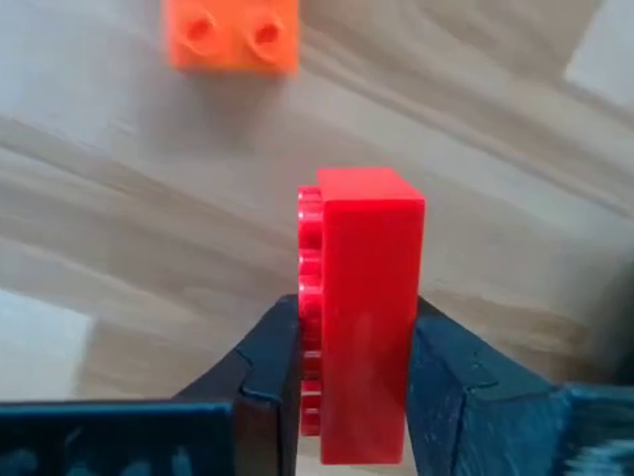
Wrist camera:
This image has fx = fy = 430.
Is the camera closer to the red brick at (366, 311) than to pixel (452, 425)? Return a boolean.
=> false
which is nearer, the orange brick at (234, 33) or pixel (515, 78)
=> the orange brick at (234, 33)
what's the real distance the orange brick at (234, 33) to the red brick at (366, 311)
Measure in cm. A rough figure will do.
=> 7 centimeters
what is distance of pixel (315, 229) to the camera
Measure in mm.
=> 85 millimeters
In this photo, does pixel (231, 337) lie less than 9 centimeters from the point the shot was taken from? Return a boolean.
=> false
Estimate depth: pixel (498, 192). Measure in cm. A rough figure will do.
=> 15 centimeters
